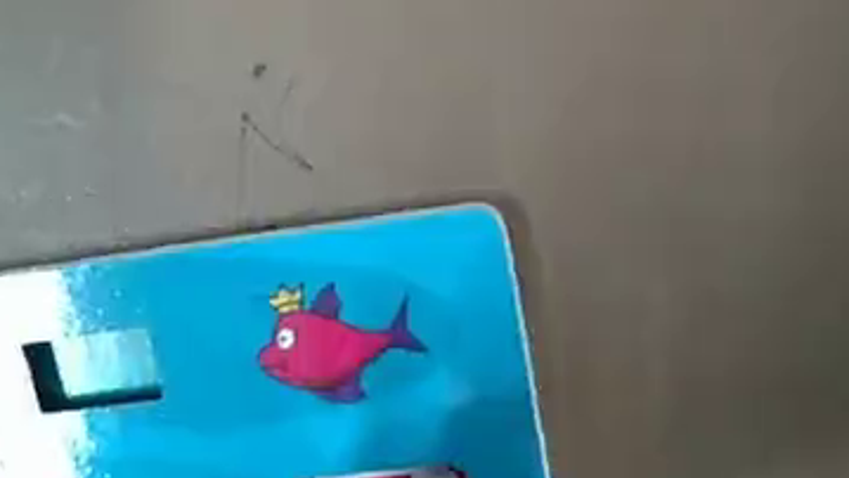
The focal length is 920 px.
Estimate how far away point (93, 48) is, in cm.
15.9
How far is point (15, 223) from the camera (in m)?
0.167
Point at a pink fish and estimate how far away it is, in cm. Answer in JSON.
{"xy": [336, 341], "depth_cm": 16.3}
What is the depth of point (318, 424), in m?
0.167
